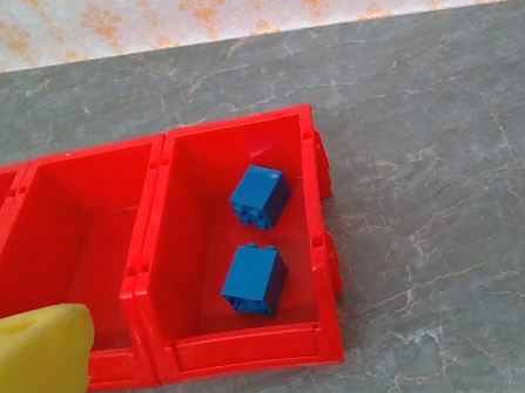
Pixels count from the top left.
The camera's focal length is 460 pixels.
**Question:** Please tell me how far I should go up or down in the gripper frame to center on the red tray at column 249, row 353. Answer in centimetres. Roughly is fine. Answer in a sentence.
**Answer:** The up/down offset of the red tray at column 249, row 353 from the tool axis, in the gripper's own frame, is 16 cm down.

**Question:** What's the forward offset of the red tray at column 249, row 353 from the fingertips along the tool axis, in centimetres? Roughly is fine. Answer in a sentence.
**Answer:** The forward offset of the red tray at column 249, row 353 from the gripper's fingertips along the gripper's axis is 13 cm.

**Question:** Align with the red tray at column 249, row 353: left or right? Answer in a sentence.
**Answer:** With respect to the fingers, the red tray at column 249, row 353 is located on the left.

